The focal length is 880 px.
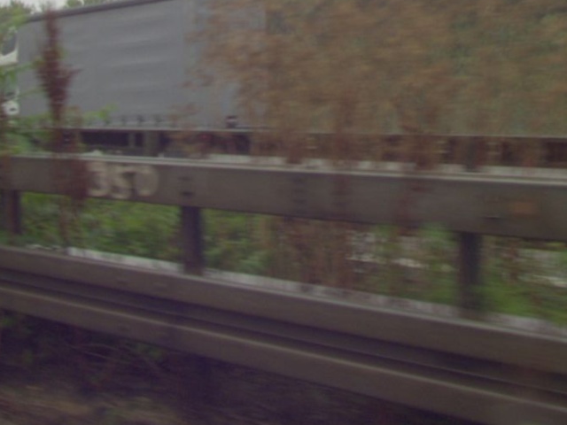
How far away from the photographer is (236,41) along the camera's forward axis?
4590 millimetres

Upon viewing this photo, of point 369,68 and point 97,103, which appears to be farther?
point 97,103

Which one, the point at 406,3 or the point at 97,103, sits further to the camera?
the point at 97,103

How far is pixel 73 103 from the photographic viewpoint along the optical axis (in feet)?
16.0

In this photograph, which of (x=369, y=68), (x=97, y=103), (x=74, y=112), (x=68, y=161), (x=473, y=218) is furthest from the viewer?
(x=97, y=103)

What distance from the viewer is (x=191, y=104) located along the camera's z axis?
5.27 m

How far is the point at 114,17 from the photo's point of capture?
16380mm

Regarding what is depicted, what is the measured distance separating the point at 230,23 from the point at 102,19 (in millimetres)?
12686

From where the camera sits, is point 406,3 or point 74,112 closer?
point 406,3

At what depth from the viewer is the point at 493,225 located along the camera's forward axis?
9.64ft

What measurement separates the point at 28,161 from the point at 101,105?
43.0 inches

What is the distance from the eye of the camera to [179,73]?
524 centimetres

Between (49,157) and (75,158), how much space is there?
0.17 meters

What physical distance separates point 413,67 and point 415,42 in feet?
1.25

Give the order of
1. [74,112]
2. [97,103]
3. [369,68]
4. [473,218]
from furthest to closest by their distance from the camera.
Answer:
[97,103] → [74,112] → [369,68] → [473,218]

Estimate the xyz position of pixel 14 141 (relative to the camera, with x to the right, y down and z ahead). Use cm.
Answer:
(-148, -38, 473)

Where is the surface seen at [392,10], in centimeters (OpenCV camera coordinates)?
(49, -90, 402)

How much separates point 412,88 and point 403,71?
272 millimetres

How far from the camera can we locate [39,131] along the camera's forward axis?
16.0 ft

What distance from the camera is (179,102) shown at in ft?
17.1

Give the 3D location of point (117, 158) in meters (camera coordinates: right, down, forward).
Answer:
(-0.73, -0.23, 3.84)

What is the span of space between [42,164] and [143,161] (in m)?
0.52

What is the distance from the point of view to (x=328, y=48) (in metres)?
4.47
